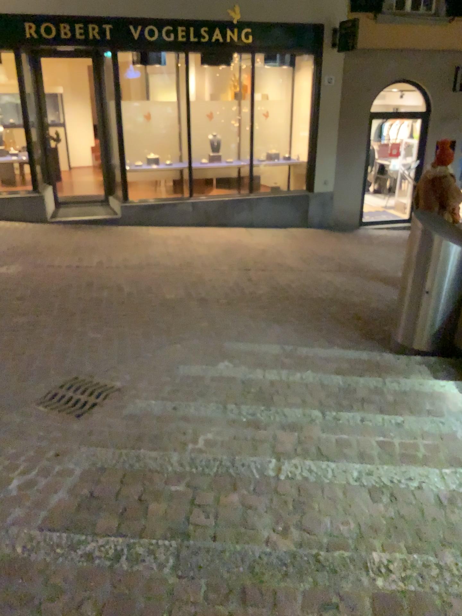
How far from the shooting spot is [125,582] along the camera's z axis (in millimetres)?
1724

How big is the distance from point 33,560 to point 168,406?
1349mm

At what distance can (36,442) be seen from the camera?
8.70 ft

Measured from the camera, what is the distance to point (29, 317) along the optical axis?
4.45m

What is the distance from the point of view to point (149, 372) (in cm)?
361

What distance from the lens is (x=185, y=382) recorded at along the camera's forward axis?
137 inches

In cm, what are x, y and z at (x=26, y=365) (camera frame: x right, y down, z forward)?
(-141, 45, 358)

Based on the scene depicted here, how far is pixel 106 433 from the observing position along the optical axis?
2.77 meters

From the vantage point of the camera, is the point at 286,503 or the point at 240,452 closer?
the point at 286,503

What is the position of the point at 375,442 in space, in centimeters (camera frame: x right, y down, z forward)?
(75, 73, 265)

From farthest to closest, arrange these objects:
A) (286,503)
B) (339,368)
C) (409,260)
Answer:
(409,260) → (339,368) → (286,503)

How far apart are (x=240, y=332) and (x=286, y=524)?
103 inches

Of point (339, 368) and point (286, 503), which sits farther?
point (339, 368)

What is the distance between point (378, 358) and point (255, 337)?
1039 millimetres

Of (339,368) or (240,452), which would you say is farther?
(339,368)

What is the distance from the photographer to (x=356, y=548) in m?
1.86

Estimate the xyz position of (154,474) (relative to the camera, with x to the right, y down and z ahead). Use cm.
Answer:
(-35, 79, 238)

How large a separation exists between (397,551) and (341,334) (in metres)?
2.92

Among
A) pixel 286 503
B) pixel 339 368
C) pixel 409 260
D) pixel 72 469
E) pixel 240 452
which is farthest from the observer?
pixel 409 260

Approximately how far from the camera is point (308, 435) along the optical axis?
274 centimetres

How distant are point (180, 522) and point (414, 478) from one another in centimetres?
105

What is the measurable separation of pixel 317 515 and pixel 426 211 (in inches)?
106

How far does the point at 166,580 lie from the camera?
173 cm
